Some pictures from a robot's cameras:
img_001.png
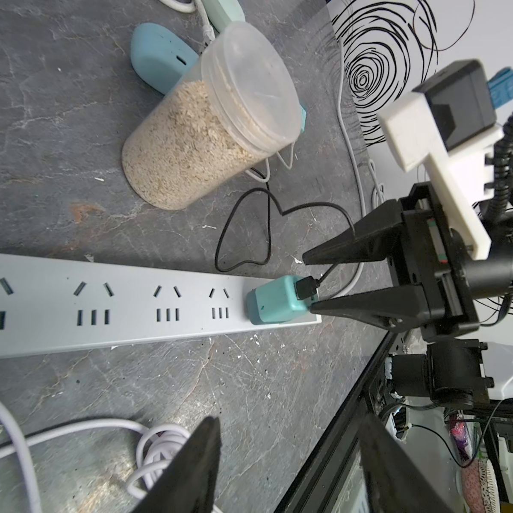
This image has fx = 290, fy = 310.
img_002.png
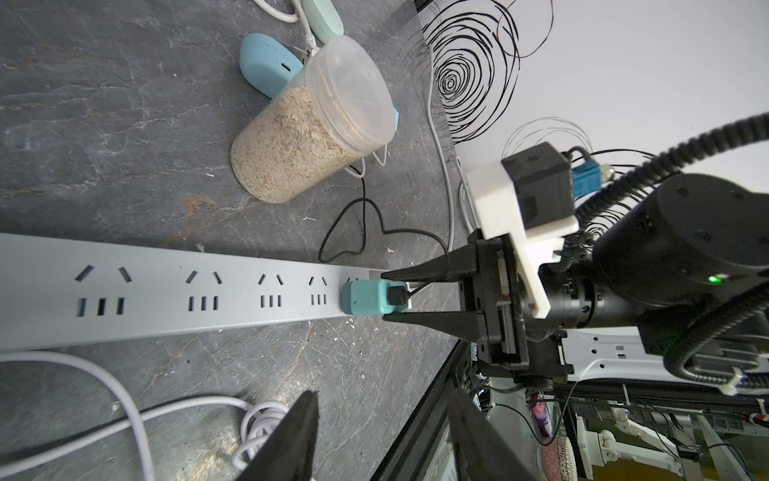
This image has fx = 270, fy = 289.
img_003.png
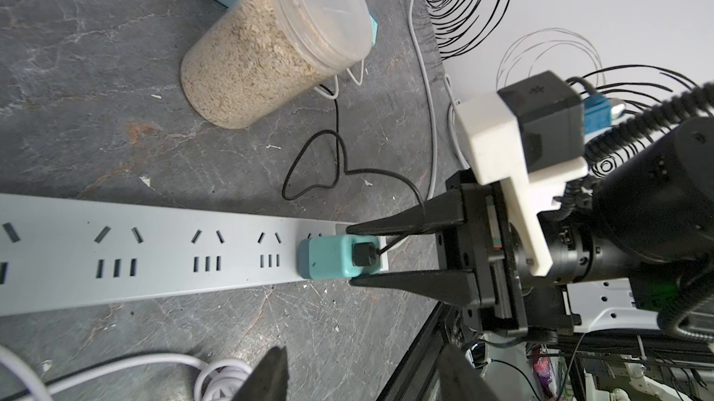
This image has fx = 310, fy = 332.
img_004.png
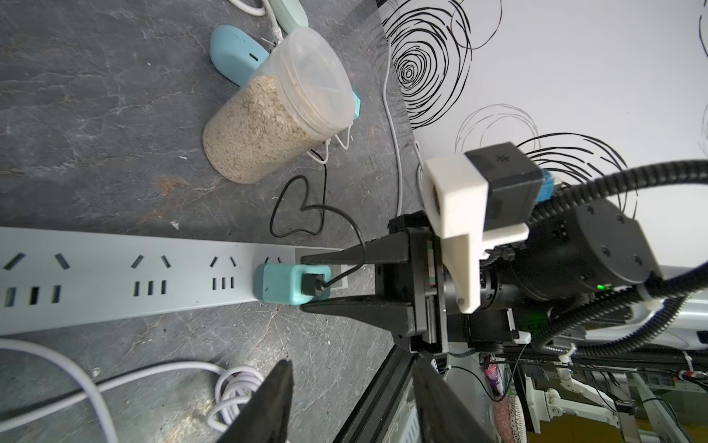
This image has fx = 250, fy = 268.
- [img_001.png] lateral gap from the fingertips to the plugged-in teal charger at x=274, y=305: Left by 0.012 meters.
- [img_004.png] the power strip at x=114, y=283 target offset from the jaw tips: Left by 0.127 meters, up by 0.002 meters and forward by 0.042 meters.
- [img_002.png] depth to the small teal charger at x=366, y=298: 0.232 meters.
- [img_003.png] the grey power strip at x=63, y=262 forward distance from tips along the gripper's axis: 0.044 meters.
